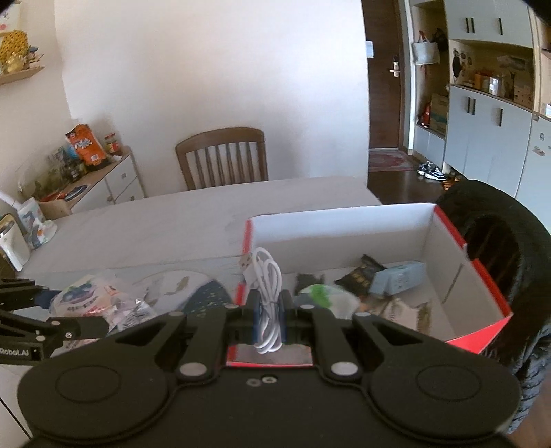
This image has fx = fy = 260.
Measured from the camera, the spot at pixel (440, 424) is 3.1 cm away.
Measured from the camera, the spot at pixel (333, 156) is 130.2 cm away.
From where the picture was taken, the spot at pixel (319, 93) is about 110.3 cm away.
